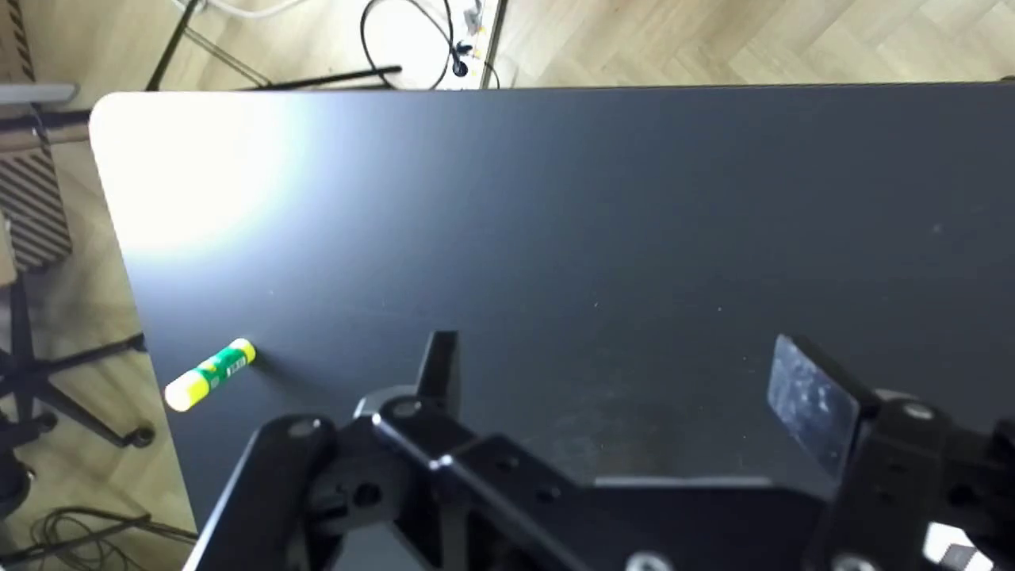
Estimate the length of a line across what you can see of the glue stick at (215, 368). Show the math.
Actual size: about 11.5 cm
Edges: (168, 404), (250, 343)
Apparent size = sqrt((250 - 168)^2 + (404 - 343)^2) = 102 px
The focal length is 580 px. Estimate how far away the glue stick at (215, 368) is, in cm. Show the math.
Distance = focal length * actual size / apparent size = 580 * 11.5 / 102 = 65.4 cm
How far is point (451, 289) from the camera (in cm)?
62.9
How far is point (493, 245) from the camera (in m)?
0.599
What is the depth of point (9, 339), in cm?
164.0
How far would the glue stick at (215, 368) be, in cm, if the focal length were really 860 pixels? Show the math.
Distance = focal length * actual size / apparent size = 860 * 11.5 / 102 = 97.0 cm
